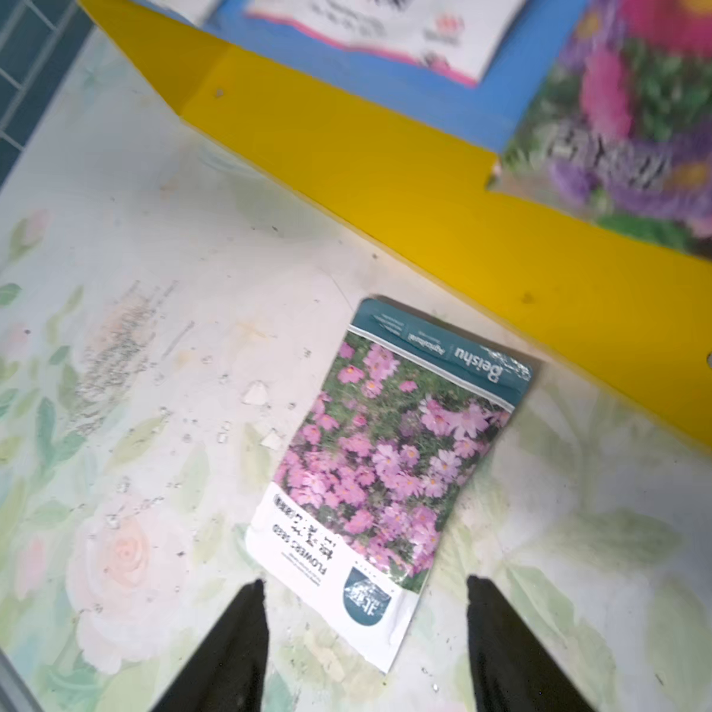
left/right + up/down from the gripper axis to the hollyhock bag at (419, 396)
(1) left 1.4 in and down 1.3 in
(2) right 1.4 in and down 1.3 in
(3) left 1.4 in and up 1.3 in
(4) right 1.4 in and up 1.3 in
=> (2)
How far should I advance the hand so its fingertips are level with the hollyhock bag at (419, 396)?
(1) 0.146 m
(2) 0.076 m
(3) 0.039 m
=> (1)
